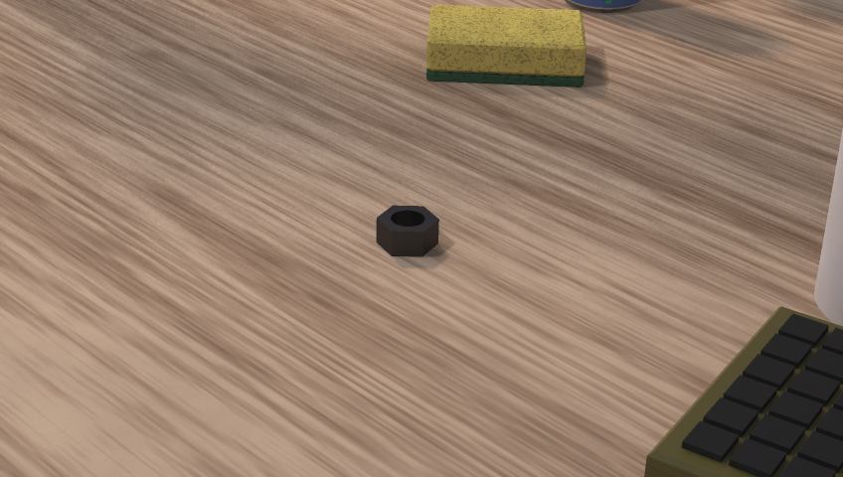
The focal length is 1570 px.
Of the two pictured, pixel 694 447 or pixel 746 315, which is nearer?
pixel 694 447

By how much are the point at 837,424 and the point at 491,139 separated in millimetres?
306

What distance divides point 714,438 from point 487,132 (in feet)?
1.014

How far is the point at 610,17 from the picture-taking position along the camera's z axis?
39.92 inches

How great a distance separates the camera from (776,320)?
2.190 ft

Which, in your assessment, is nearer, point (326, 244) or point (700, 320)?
point (700, 320)

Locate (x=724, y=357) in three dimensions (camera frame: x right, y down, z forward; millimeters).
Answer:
(129, 51, 667)

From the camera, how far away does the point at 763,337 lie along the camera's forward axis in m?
0.656

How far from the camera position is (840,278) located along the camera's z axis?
683 mm

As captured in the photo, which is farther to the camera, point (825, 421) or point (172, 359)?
point (172, 359)

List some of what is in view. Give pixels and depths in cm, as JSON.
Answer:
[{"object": "sponge", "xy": [506, 46], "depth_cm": 90.2}]

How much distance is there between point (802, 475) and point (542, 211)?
24.5 cm

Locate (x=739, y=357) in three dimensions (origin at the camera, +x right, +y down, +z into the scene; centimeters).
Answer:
(13.0, 4.9, 64.2)

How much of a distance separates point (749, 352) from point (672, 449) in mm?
79

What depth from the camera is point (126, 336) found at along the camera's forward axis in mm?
669

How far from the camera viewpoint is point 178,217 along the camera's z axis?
76.3cm

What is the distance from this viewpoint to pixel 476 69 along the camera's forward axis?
0.910 m

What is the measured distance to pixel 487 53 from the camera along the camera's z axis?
90.5 cm
